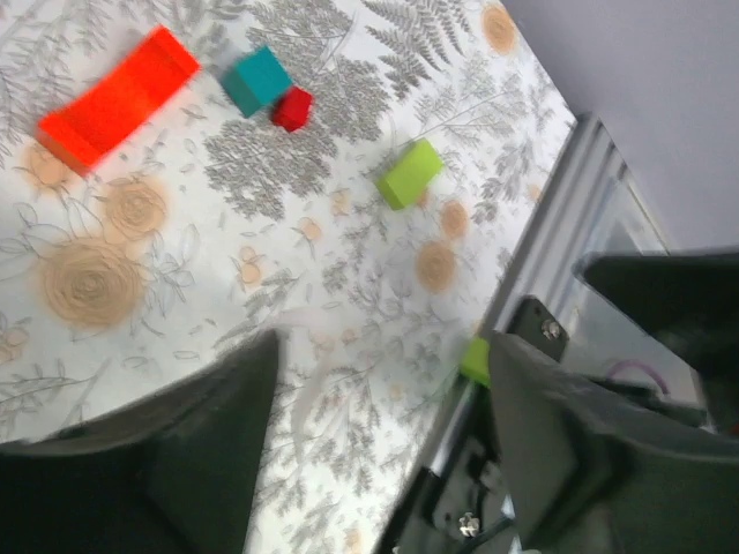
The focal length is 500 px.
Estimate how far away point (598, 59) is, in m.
0.453
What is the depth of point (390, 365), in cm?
34.2
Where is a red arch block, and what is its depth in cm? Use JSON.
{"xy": [82, 129], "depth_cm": 21.6}
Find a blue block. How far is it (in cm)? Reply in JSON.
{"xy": [255, 81], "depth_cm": 26.2}
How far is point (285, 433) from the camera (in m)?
0.294
